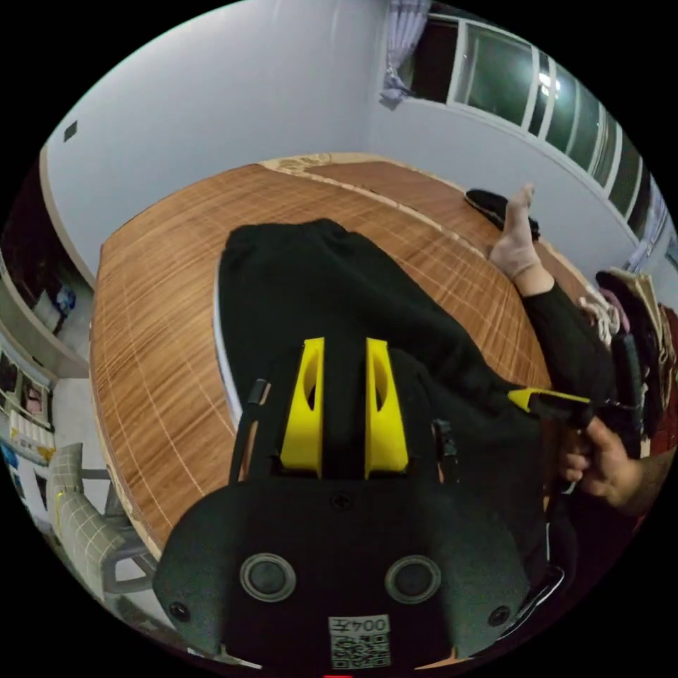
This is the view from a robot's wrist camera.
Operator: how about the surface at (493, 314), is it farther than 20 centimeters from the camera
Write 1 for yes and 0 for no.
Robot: 1
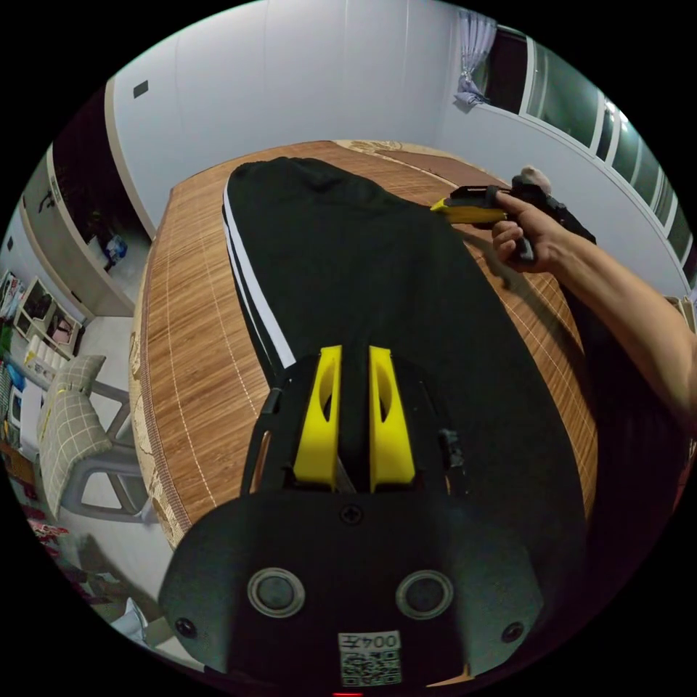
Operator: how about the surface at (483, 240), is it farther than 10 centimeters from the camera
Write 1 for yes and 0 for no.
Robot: 1
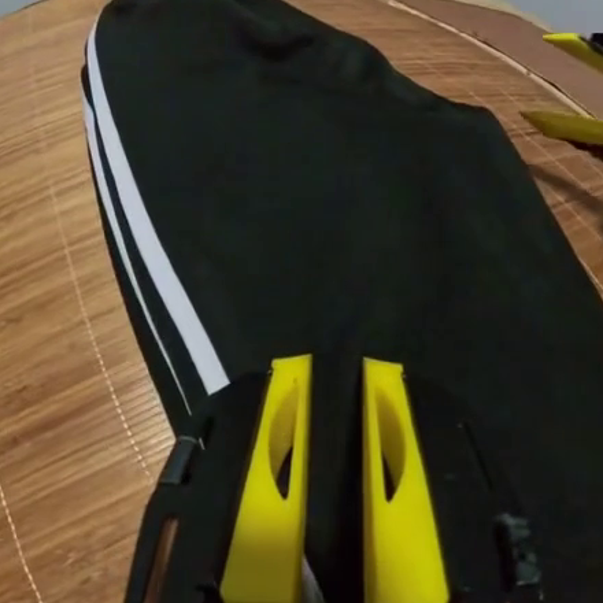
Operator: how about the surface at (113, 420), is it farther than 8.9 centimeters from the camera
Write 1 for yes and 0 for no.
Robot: 1
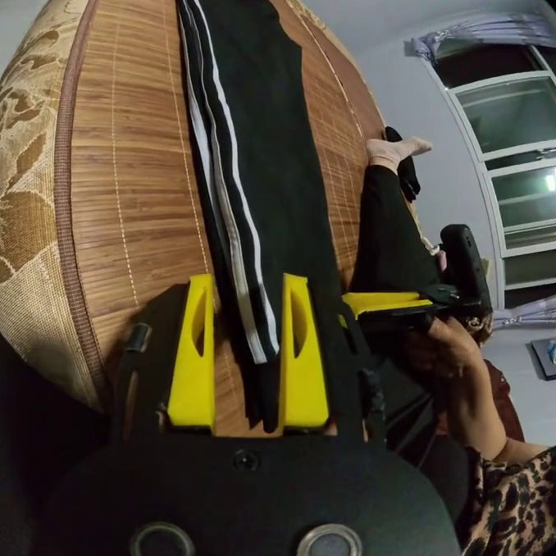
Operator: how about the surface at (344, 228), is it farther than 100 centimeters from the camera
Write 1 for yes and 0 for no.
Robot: 0
